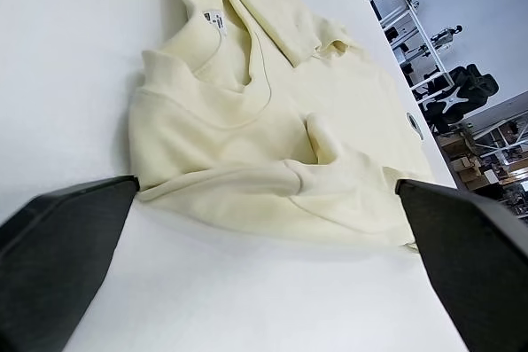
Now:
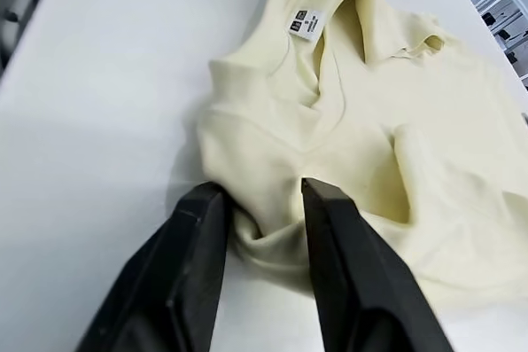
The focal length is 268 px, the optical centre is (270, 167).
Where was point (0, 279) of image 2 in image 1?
out of view
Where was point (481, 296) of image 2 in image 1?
[366, 241]
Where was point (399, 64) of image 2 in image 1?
[316, 64]
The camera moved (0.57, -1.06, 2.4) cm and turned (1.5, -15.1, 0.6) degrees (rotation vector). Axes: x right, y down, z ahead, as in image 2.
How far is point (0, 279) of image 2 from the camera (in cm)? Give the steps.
Match in image 1: out of view, so can't triangulate
Depth by eye ≈ 6.5 cm
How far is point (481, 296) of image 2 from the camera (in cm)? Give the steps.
Match in image 1: (366, 241)
Lens distortion: small
With the camera's turn undone = (366, 241) rotated by (-1.5, 15.1, -0.6) degrees = (459, 259)
Shift in y = 259 − 296 = -37 px
Pixels from centre = 259 − 167 = 92 px
Depth = (focal length × move down − pixels from centre × move ahead) ÷ shift = (268 × (-1.06) − 92 × 2.4) ÷ (-37) = (-284.08 − 220.8) ÷ (-37) = -504.88 ÷ (-37) = 13.6 cm
